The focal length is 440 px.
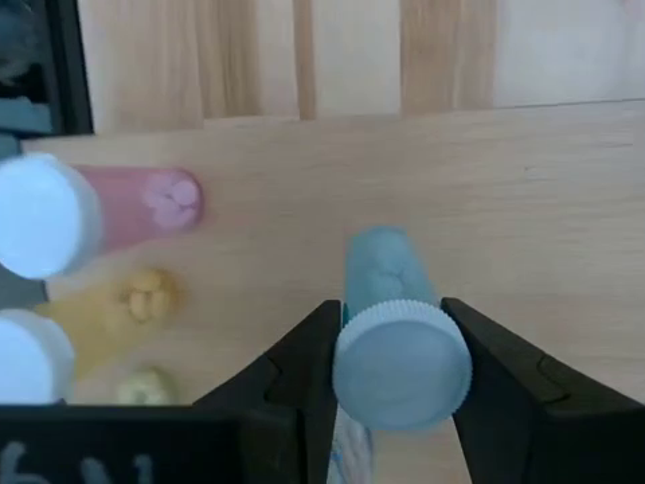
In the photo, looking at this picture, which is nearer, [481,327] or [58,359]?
[481,327]

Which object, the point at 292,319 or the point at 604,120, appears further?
the point at 292,319

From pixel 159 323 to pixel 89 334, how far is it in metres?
0.036

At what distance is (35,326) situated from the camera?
0.104 m

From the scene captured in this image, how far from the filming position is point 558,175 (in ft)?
0.430

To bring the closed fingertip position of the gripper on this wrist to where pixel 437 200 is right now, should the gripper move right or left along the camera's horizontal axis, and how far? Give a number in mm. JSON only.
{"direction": "right", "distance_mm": 20}

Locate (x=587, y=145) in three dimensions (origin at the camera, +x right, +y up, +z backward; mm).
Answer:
(81, 29, -128)

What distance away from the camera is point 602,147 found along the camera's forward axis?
12.7 centimetres

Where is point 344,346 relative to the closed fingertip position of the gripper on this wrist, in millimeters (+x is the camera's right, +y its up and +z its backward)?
(-13, 0, 28)

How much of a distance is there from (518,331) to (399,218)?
54 mm

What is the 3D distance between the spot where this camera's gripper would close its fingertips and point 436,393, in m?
0.030

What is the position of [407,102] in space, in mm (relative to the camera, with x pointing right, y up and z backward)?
(35, 57, -179)

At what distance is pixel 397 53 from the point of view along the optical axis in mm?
176

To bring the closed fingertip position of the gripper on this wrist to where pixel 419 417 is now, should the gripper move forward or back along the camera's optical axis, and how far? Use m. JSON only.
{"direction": "back", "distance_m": 0.027}

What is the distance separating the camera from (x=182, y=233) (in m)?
0.154

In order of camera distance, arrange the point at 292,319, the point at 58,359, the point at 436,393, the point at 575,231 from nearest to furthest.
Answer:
1. the point at 436,393
2. the point at 58,359
3. the point at 575,231
4. the point at 292,319

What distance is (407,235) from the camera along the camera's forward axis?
0.143 meters

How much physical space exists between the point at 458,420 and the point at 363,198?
0.252 feet

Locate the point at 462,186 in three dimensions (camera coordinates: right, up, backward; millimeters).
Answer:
(45, 18, -137)

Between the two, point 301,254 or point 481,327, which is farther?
point 301,254

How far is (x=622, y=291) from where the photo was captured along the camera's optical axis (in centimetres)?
13.2

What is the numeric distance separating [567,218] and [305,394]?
0.354 feet

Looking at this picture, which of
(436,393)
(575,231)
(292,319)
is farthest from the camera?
(292,319)

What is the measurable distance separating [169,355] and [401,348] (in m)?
0.116

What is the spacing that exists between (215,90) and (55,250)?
119 mm

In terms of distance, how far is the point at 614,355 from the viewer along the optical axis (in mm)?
136

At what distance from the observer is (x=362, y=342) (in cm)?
7.9
